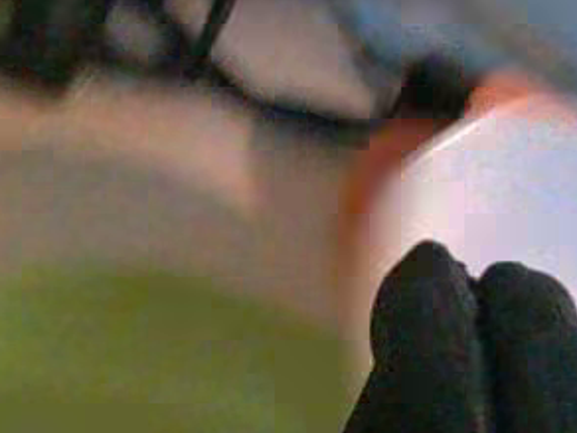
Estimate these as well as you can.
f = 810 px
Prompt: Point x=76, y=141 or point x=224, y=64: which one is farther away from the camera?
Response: point x=224, y=64

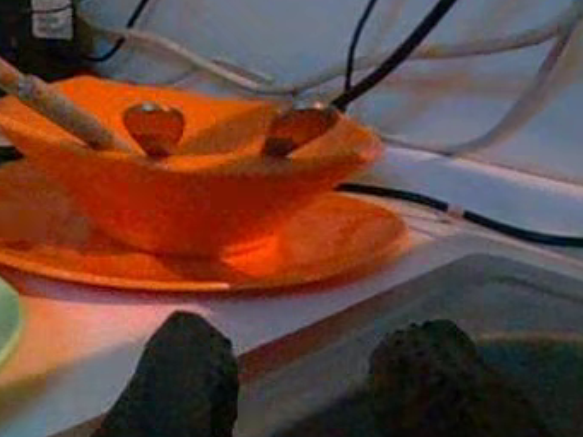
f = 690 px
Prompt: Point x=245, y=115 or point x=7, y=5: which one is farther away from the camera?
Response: point x=7, y=5

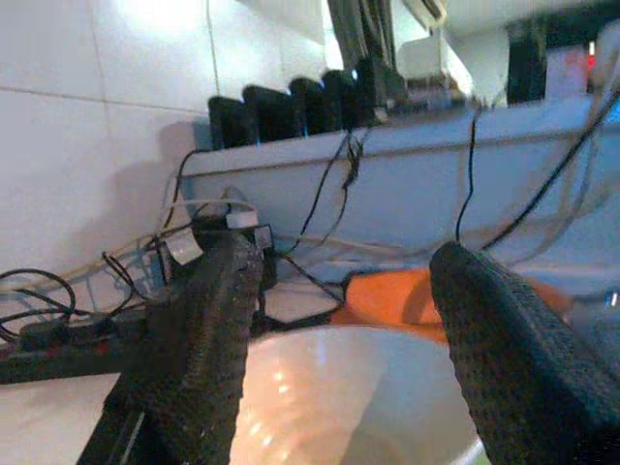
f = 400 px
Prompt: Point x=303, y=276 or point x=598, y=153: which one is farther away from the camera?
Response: point x=303, y=276

